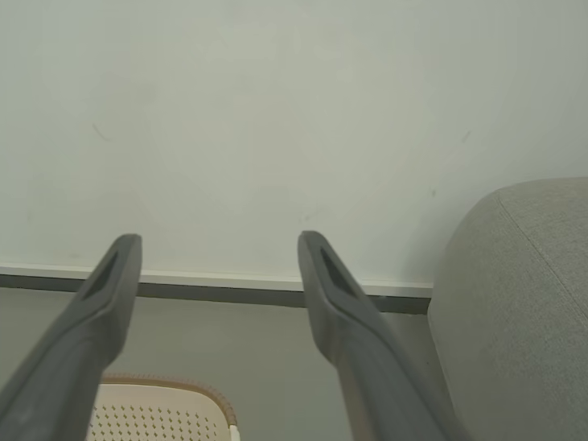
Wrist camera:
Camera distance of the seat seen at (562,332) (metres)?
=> Maybe 0.355 metres.
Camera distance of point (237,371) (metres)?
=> Maybe 0.649 metres.
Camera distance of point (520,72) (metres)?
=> Maybe 0.565 metres.
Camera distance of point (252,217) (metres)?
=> Maybe 0.689 metres.
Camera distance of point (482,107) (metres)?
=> Maybe 0.589 metres.
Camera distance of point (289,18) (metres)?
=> Maybe 0.526 metres.
